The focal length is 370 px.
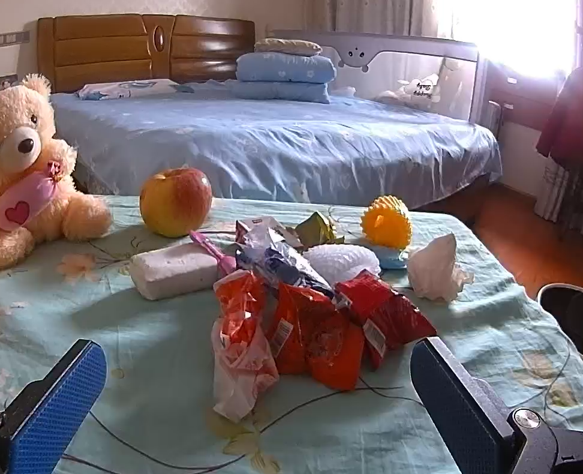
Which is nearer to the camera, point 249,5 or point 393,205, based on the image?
point 393,205

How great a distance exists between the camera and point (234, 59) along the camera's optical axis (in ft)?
9.015

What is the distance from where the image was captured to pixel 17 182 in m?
0.330

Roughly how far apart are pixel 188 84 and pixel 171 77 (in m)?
0.178

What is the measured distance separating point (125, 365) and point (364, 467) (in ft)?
0.620

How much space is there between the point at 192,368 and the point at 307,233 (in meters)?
0.201

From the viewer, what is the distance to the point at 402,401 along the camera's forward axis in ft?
0.811

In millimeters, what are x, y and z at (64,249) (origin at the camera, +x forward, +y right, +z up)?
(394, -276, -15)

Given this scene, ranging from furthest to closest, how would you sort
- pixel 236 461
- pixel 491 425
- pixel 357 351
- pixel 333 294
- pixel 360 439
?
1. pixel 333 294
2. pixel 357 351
3. pixel 360 439
4. pixel 236 461
5. pixel 491 425

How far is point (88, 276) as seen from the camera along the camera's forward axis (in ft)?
1.149

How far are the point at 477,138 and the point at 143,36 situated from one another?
2198 millimetres

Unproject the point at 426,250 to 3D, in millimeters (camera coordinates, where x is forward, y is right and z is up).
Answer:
(372, 142, -14)

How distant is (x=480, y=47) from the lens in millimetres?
1680

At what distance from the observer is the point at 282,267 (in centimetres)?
30.0

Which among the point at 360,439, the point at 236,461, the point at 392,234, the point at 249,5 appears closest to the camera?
the point at 236,461

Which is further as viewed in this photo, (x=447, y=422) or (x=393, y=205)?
(x=393, y=205)

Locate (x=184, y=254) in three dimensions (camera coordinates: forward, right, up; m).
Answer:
(0.358, -0.106, -0.017)

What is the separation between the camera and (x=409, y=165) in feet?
3.338

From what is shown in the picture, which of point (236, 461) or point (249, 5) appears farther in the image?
point (249, 5)

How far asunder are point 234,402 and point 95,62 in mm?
2485

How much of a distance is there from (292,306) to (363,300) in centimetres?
5.8

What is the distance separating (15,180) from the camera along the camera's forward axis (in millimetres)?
329

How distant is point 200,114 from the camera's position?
3.790 ft
